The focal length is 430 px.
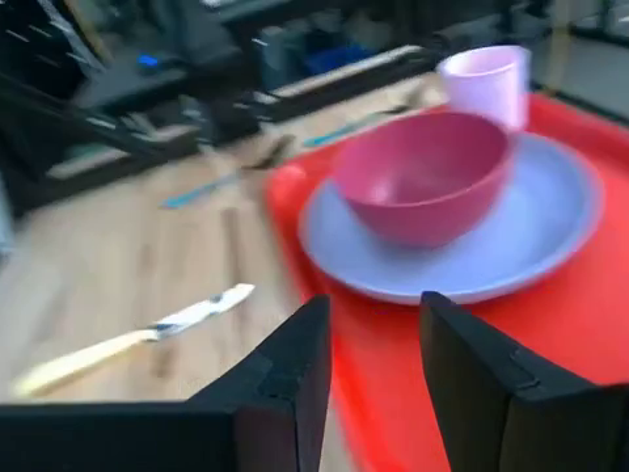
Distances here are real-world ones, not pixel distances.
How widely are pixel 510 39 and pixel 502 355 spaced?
160.50 inches

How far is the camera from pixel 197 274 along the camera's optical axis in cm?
45.6

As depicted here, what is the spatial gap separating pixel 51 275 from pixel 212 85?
363mm

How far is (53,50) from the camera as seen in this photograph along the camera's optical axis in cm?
319.8

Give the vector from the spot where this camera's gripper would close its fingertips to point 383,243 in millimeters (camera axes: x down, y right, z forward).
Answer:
(-12, 50, 290)

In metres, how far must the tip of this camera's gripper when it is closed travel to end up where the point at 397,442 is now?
0.186

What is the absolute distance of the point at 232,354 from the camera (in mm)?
354

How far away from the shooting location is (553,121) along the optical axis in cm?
48.1

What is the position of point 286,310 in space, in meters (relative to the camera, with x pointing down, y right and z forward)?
(0.065, -0.024, 0.378)

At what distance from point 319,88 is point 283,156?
22.4cm

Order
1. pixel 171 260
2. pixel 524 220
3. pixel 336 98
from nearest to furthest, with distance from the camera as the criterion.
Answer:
pixel 524 220 < pixel 171 260 < pixel 336 98

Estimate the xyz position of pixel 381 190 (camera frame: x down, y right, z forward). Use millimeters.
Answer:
(-43, 65, 407)

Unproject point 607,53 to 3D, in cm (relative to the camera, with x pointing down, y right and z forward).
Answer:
(-127.3, 203.7, 285.3)

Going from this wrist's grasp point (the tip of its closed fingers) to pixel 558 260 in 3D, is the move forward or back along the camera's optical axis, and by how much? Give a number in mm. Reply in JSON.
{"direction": "forward", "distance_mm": 175}

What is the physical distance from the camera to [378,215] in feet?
1.045

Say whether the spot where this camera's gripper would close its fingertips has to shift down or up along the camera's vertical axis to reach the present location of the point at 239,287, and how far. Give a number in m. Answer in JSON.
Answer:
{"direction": "down", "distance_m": 0.032}

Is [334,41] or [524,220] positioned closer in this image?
[524,220]

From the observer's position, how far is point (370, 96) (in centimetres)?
72.7

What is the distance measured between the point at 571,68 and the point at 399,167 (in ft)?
10.167

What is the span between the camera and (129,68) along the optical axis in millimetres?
1188

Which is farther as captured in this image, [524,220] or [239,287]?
[239,287]

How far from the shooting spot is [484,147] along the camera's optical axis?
1.197 ft

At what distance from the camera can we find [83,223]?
637 mm

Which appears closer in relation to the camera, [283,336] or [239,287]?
[283,336]

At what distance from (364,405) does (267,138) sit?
0.514m

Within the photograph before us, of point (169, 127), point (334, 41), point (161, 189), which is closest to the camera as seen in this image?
point (161, 189)

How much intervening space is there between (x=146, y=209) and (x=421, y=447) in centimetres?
50.5
